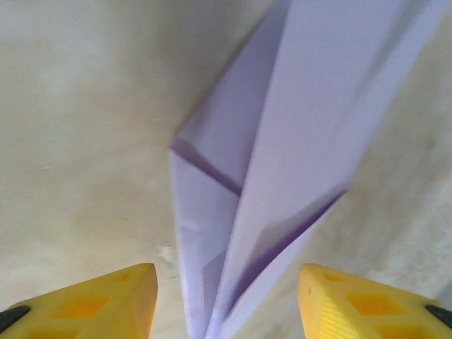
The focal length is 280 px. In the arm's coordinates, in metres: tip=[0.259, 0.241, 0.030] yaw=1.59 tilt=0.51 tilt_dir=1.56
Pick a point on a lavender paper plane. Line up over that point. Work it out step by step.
Lavender paper plane: pixel (282, 141)
Spot straight below the gripper: (197, 235)
Offset right in the image: about 0.041 m
Offset up in the image: about 0.033 m
Image right, in the arm's axes = (cos(yaw), sin(yaw)) = (cos(1.59), sin(1.59)) = (-0.019, 1.000)
Image up, in the arm's axes = (-sin(yaw), cos(yaw)) = (-1.000, -0.019)
Move = offset right * image right + offset up * image up = 0.041 * (-0.019, 1.000) + 0.033 * (-1.000, -0.019) = (-0.034, 0.040) m
New position = tip + move = (0.259, 0.241) + (-0.034, 0.040) = (0.225, 0.281) m
Distance to move = sqrt((-0.034)^2 + 0.040^2) = 0.052 m
Already lined up (within 0.02 m)? 0.052 >= 0.02, so no
